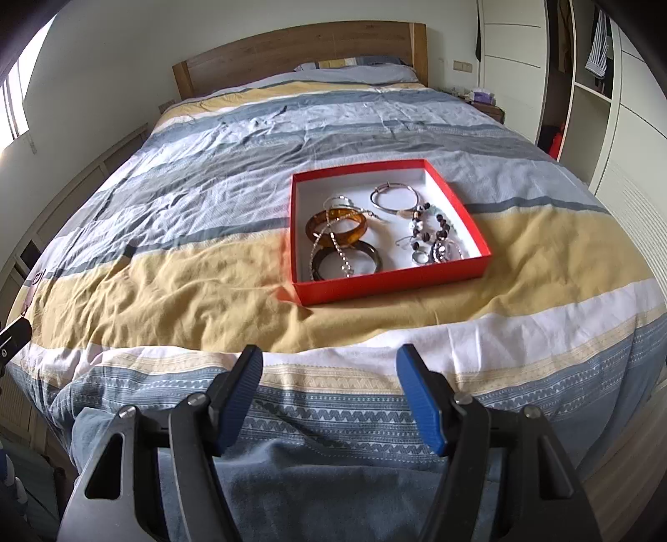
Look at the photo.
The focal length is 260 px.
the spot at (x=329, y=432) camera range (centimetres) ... 15.1
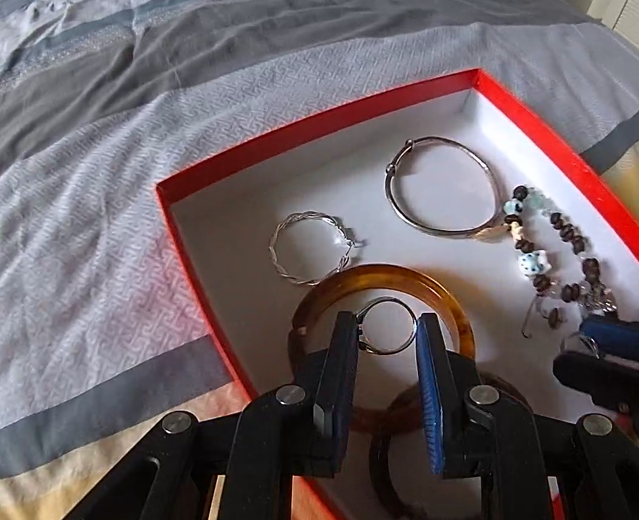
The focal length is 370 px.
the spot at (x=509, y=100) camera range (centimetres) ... 19.5
